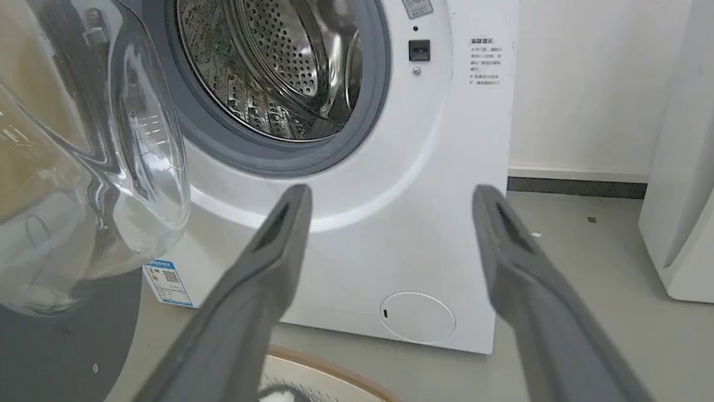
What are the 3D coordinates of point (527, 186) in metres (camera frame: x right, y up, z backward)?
(0.425, 0.038, -0.983)

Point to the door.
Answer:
[12,119]

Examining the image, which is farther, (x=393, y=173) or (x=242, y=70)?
(x=242, y=70)

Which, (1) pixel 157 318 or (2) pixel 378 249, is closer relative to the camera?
(2) pixel 378 249

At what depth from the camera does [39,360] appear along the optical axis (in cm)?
26.7

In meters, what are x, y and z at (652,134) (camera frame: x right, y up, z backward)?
(0.643, 0.143, -0.825)

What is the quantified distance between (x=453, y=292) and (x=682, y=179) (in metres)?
0.426

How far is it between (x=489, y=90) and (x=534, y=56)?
526 mm

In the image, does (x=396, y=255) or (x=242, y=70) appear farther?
(x=242, y=70)

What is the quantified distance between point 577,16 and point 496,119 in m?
0.531

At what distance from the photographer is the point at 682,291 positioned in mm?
656

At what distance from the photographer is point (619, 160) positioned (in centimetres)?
88.0

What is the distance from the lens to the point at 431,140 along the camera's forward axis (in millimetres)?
457

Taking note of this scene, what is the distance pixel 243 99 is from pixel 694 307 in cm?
91.9

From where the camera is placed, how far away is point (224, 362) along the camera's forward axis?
0.069 metres

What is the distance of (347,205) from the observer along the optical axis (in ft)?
1.811

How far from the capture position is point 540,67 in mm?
825

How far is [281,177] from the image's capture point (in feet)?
1.845
